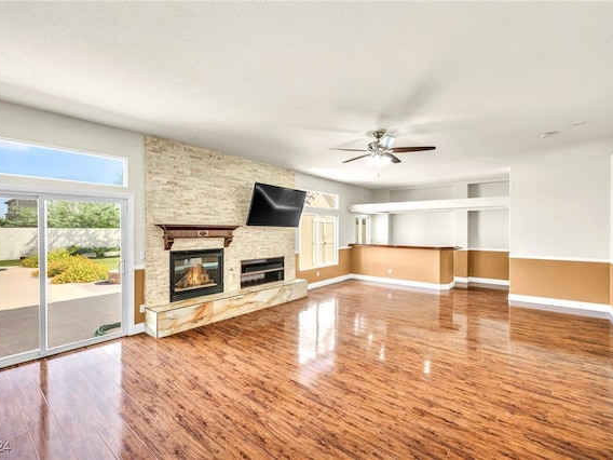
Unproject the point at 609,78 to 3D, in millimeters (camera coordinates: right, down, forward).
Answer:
(2703, -1357, 2757)

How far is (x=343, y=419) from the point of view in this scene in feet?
8.04

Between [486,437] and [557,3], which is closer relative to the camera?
[557,3]

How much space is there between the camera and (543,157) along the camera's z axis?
18.4 feet

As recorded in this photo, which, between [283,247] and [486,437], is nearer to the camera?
[486,437]

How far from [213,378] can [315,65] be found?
126 inches

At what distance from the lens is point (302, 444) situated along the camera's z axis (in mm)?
2160

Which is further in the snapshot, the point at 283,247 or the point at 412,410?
the point at 283,247

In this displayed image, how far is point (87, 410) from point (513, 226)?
7.61 meters

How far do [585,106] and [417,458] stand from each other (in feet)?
13.0

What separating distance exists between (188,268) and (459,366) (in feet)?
13.7

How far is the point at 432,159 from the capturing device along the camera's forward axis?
583cm

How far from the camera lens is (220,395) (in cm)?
276

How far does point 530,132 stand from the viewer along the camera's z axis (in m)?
4.26

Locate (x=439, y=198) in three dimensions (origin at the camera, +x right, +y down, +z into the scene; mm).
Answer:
(4188, -1002, 9497)

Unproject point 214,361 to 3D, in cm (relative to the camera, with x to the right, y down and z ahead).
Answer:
(-111, 157, 349)

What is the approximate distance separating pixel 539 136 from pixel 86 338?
22.9 ft

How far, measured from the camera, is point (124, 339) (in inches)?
160

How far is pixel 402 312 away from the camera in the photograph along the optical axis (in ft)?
18.6

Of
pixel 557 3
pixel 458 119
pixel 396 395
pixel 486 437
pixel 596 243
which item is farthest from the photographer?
pixel 596 243

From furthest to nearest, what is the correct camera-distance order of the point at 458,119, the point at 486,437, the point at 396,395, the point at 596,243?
1. the point at 596,243
2. the point at 458,119
3. the point at 396,395
4. the point at 486,437

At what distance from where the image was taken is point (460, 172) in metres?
7.15

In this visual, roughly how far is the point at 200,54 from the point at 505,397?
403 centimetres
